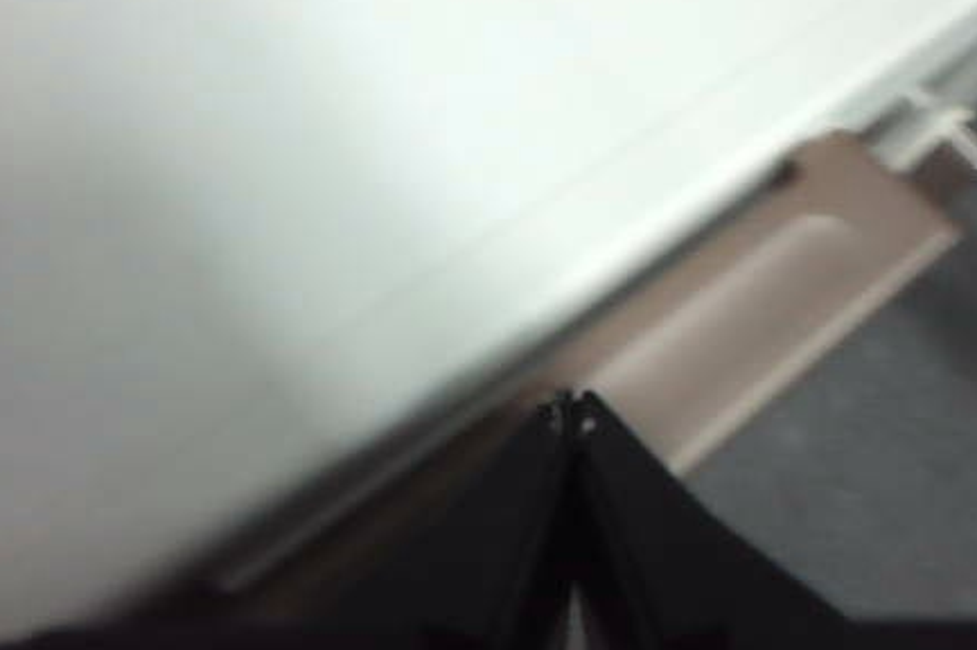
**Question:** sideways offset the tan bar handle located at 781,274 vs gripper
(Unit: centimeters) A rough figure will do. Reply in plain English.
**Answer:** Approximately 3 centimetres right.

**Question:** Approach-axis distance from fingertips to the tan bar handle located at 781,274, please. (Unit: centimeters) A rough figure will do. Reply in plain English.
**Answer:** 4 centimetres in the pointing direction.

